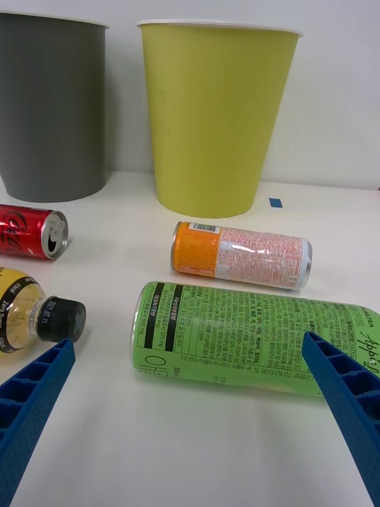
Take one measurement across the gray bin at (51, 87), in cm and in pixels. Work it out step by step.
Physical size ≈ 22.4 cm
Edge pixels: (50, 201), (53, 18)
Size in pixels = √((53 − 50)² + (201 − 18)²) = 183 px
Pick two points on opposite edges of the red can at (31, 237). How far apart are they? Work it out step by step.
Physical size ≈ 5.1 cm
Edge pixels: (29, 256), (35, 208)
Size in pixels = √((35 − 29)² + (256 − 208)²) = 48 px
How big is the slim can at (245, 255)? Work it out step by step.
Physical size ≈ 13.2 cm
Edge pixels: (172, 244), (310, 265)
Size in pixels = √((310 − 172)² + (265 − 244)²) = 140 px
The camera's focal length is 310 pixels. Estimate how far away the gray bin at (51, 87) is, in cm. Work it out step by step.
Distance = focal length × physical size ÷ size in pixels = 310 × 22.4 ÷ 183 = 37.9 cm
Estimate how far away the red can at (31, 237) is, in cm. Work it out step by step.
Distance = focal length × physical size ÷ size in pixels = 310 × 5.1 ÷ 48 = 32.9 cm
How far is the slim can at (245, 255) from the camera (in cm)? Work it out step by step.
Distance = focal length × physical size ÷ size in pixels = 310 × 13.2 ÷ 140 = 29.2 cm
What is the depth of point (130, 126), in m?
0.555
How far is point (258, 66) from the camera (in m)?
0.336
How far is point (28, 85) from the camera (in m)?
0.365
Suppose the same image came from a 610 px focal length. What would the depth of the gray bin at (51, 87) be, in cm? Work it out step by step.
Distance = focal length × physical size ÷ size in pixels = 610 × 22.4 ÷ 183 = 74.7 cm
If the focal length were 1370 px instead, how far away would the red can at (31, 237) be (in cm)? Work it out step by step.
Distance = focal length × physical size ÷ size in pixels = 1370 × 5.1 ÷ 48 = 145.6 cm
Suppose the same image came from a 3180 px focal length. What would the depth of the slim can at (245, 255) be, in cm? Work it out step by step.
Distance = focal length × physical size ÷ size in pixels = 3180 × 13.2 ÷ 140 = 299.8 cm
